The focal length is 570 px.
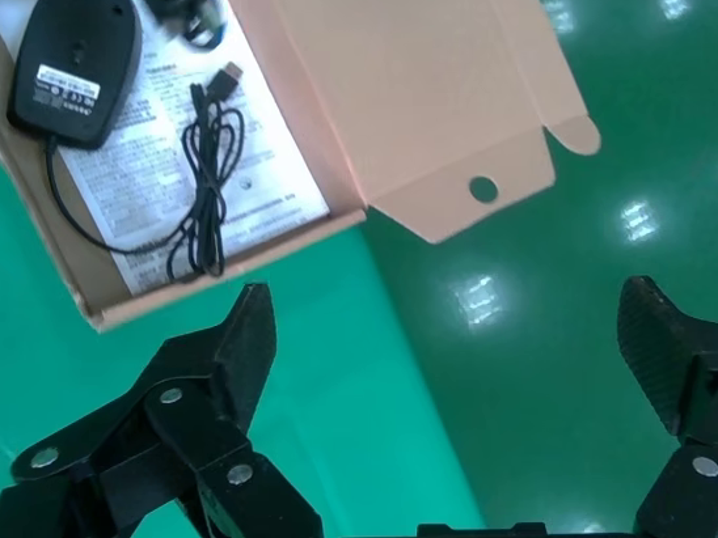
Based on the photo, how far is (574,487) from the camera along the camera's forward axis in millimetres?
490

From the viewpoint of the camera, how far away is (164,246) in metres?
0.38

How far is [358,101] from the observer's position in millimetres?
405

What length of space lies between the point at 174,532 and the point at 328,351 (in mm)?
147

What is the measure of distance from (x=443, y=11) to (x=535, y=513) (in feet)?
1.37

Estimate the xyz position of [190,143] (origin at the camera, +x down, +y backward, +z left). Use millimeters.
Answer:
(-84, -393, 112)

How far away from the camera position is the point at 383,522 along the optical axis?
0.41 metres

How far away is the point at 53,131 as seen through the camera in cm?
35.0

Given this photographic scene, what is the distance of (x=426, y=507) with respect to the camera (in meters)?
0.42

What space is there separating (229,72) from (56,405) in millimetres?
241

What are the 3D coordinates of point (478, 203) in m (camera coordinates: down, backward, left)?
(-0.050, -0.427, -0.091)

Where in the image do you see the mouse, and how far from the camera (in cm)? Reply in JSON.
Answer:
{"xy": [76, 54], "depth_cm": 35.9}

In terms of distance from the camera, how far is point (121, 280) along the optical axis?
0.36 metres

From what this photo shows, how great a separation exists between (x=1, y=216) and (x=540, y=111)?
394mm

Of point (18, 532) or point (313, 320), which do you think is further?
point (313, 320)

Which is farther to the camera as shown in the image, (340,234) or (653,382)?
(340,234)

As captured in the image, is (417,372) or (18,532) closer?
(18,532)

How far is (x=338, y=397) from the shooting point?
1.348 feet
